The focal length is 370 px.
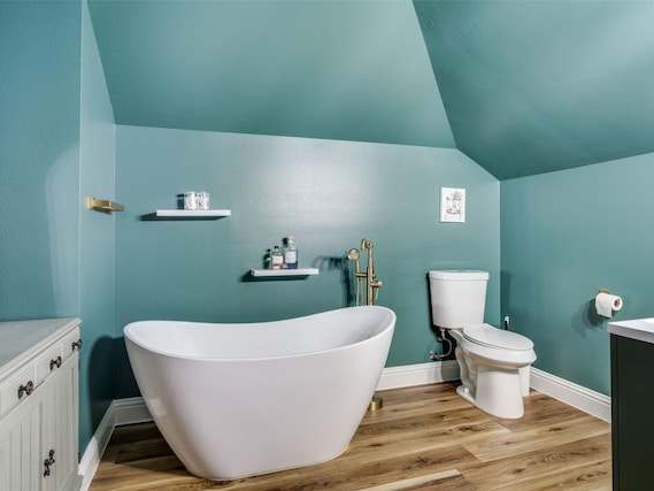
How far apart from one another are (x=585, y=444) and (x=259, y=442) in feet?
5.61

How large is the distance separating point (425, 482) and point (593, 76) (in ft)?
6.73

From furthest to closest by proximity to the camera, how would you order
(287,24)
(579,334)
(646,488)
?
1. (579,334)
2. (287,24)
3. (646,488)

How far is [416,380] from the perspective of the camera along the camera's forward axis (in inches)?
108

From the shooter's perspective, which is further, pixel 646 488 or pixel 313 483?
pixel 313 483

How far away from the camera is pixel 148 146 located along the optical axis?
222 centimetres

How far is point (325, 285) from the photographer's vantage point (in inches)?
101

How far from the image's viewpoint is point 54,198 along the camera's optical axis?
1500 mm

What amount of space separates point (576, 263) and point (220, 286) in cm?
230

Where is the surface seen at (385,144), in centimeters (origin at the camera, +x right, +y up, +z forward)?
(43, 74, 267)

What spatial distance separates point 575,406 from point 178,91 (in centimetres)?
310

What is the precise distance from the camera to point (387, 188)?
2689 millimetres

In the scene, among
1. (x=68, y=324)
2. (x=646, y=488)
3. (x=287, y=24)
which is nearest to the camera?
(x=646, y=488)

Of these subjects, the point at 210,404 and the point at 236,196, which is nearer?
the point at 210,404

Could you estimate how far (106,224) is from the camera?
2009mm

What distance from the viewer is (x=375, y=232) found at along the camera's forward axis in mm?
2661

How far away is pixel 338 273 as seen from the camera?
102 inches

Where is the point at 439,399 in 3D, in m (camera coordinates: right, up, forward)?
(0.77, -1.05, 2.50)

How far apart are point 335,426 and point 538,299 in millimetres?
1794

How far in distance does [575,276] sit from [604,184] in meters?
0.59

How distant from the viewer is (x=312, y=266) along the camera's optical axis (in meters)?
2.52

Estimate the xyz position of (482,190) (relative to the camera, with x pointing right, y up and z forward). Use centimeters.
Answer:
(124, 44, 291)

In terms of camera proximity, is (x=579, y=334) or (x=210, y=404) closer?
(x=210, y=404)
